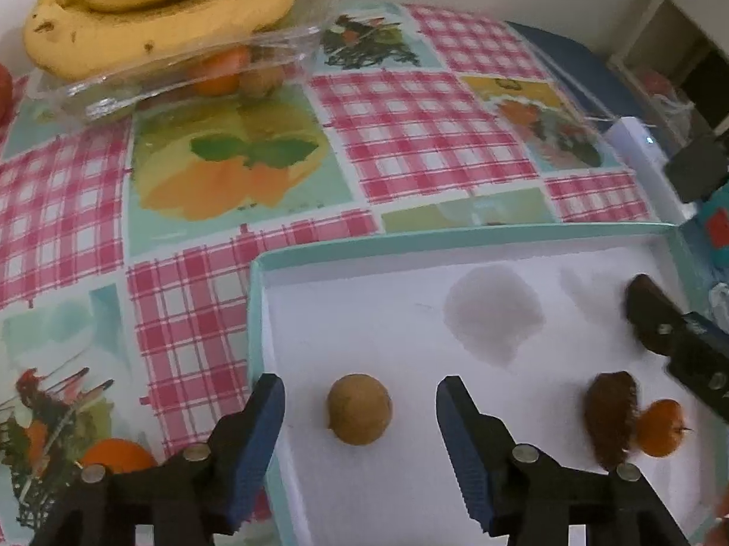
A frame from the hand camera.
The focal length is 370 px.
Q1. Would a hand coming straight in from the left edge of the frame pass the orange @ 120,456's horizontal position before reaching the small brown fruit @ 358,400's?
A1. Yes.

Q2. On the horizontal interval spanning the centers of the small brown fruit @ 358,400 and the orange @ 120,456, which end, right or left, is the orange @ 120,456 at?
A2. Left.

